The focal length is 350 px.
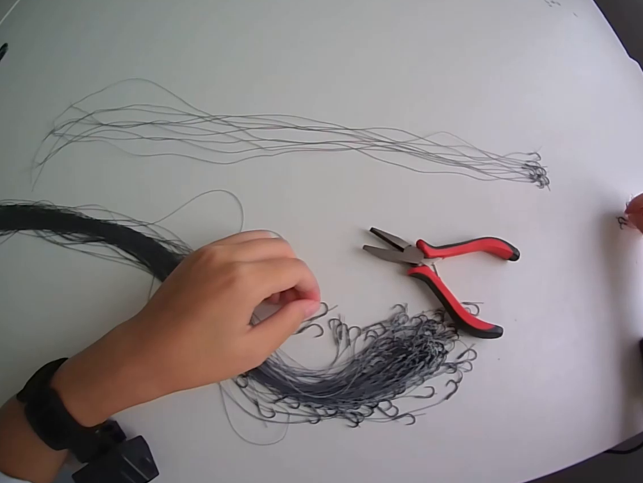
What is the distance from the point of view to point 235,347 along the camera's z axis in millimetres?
173

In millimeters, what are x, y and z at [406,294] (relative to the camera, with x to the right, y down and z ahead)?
(59, 38, 241)

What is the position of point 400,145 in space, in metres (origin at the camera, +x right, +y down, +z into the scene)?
(0.064, -0.080, 0.280)

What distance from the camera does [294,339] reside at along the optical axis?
0.229m

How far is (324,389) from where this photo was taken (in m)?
0.215

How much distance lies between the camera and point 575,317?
0.796ft

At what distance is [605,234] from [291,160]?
318mm

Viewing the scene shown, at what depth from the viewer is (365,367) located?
0.224 metres

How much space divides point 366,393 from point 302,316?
0.225 feet

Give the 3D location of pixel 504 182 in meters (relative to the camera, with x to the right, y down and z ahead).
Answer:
(0.162, -0.053, 0.278)

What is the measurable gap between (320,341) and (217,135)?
178 mm

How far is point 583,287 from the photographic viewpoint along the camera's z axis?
0.828ft

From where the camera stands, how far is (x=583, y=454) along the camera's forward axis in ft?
0.672

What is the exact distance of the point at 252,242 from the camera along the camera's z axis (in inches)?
8.13

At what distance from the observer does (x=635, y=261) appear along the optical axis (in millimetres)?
264
